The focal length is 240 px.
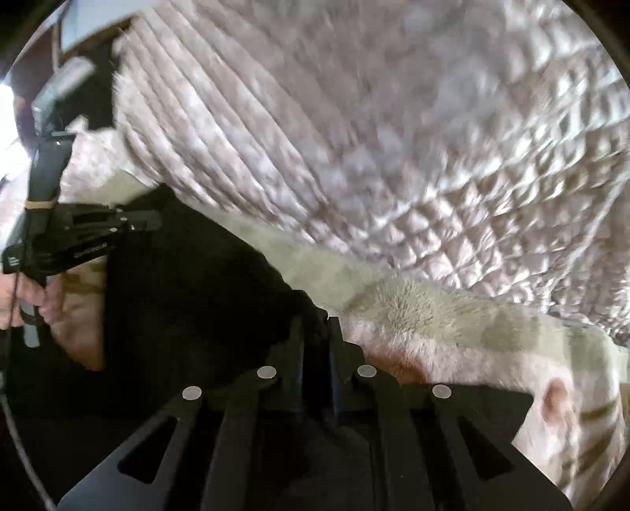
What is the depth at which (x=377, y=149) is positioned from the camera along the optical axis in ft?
0.631

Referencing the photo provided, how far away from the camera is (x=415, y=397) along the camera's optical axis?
0.064 meters

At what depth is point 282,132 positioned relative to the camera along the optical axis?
0.237m

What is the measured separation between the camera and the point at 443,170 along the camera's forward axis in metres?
0.166

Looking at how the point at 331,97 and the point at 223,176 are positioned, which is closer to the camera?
the point at 331,97

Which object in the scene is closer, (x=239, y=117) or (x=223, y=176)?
(x=239, y=117)

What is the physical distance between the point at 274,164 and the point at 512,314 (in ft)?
1.000

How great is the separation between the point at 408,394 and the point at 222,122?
0.327m

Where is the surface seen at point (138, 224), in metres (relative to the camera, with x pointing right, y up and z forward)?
(-0.175, 0.039, 0.194)

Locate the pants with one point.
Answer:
[189,283]

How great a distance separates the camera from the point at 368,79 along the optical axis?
160 mm

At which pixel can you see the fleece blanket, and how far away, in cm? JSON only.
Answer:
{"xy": [453, 326], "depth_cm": 18.6}

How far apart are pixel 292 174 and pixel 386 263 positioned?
0.468ft

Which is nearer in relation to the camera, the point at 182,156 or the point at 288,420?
the point at 288,420

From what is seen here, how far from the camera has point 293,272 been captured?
0.787 ft

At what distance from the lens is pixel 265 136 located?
0.247 metres

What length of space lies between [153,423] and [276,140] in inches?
10.62

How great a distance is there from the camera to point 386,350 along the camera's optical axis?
180 millimetres

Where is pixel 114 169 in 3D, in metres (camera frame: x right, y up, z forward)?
(-0.428, 0.203, 0.360)
